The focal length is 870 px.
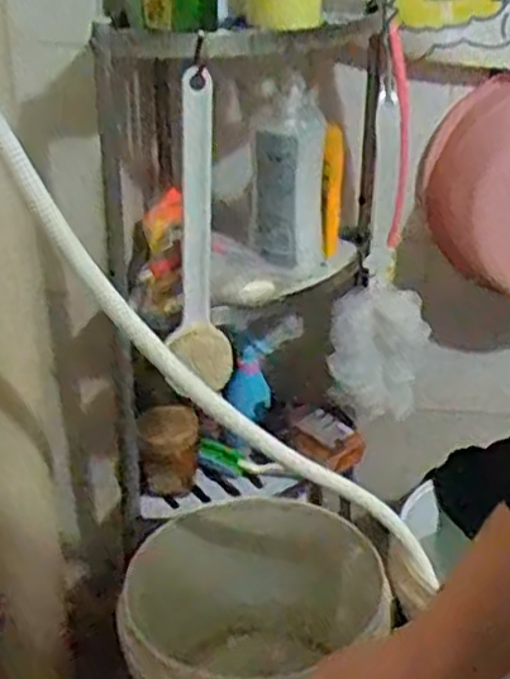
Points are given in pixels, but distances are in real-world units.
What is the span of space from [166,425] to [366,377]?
27.7 cm

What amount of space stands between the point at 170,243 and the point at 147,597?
1.421 ft

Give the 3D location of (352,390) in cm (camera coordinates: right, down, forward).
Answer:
(13.5, 7.0, 120.0)

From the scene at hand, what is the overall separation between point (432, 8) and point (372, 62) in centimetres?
12.3

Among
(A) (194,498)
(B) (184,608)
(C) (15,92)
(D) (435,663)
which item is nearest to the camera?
(D) (435,663)

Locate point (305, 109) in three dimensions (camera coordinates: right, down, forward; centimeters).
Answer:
(6.0, -27.2, 102.7)

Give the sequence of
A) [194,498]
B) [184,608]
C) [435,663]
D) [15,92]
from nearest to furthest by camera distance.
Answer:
[435,663], [15,92], [184,608], [194,498]

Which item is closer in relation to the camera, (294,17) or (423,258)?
(294,17)

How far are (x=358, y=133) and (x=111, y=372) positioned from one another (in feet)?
1.489

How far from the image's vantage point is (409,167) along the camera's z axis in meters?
1.178

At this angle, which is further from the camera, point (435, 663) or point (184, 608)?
point (184, 608)

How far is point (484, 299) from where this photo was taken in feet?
4.381

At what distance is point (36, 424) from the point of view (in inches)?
44.66

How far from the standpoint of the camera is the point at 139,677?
3.505ft

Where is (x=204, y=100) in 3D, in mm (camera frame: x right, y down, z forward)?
(-50, -239, 877)

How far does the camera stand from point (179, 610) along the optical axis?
108.7 cm

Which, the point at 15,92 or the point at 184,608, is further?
the point at 184,608

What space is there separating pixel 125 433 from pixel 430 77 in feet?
1.997

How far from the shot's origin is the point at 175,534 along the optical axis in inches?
42.52

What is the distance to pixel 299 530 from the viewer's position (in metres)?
1.166

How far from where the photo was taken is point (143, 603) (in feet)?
3.490

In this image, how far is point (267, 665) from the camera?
112.8 cm

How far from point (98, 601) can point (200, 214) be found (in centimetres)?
62.5
